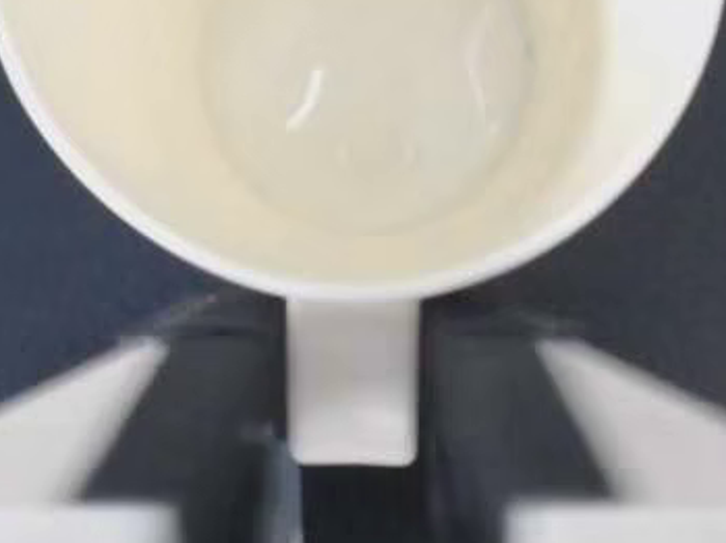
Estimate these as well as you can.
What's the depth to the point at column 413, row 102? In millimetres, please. 224 mm
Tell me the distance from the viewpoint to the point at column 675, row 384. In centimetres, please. 22.4 cm
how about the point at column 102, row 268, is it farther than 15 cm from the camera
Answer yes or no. Yes
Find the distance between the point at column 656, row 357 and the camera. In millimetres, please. 224 mm
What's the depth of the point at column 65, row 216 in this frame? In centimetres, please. 22.6 cm
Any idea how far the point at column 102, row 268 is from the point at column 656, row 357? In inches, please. 3.8 in
